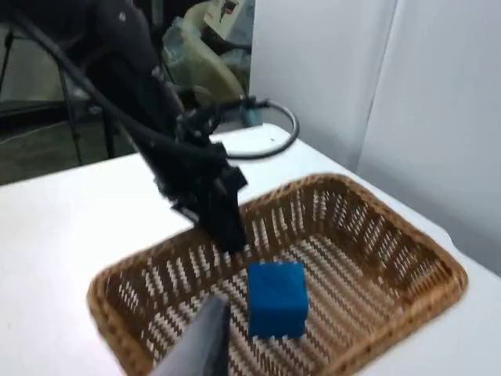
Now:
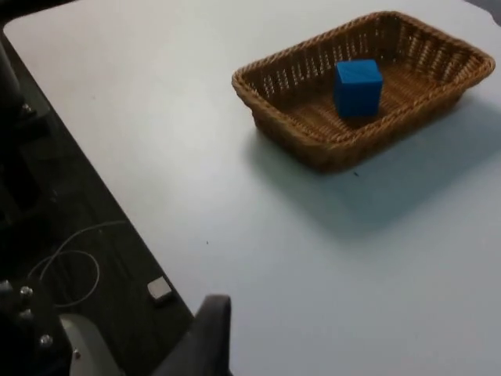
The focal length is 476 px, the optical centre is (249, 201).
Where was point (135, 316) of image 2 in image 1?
out of view
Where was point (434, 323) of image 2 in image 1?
out of view
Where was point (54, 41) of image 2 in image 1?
out of view
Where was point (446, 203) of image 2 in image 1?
out of view
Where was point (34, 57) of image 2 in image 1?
out of view
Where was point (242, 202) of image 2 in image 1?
out of view
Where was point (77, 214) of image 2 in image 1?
out of view
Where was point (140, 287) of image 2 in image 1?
out of view
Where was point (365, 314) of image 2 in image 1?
out of view
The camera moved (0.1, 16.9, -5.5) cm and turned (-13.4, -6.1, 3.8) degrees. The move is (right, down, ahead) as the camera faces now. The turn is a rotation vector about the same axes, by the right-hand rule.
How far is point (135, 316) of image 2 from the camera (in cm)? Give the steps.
In image 1: out of view, so can't triangulate
Depth ≈ 132.9 cm
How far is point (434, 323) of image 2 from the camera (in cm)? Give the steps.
In image 1: out of view, so can't triangulate
Depth ≈ 42.5 cm
